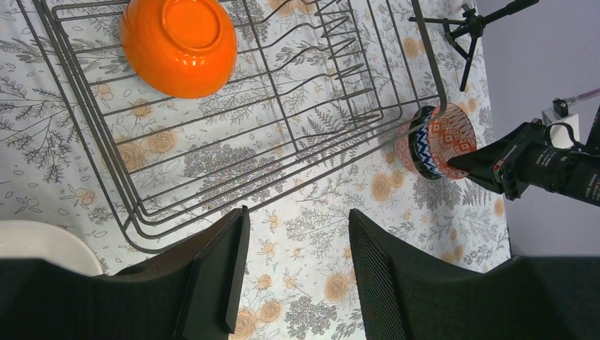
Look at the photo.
Question: How much reach is still needed along the approach axis to get level with the white bowl at <36, 240>?
Answer: approximately 42 mm

Question: How far the fingers are from the orange bowl at <177, 32>?
Answer: approximately 221 mm

Question: Which way to the white bowl at <36, 240> from the tool tip, left or right?
Answer: left

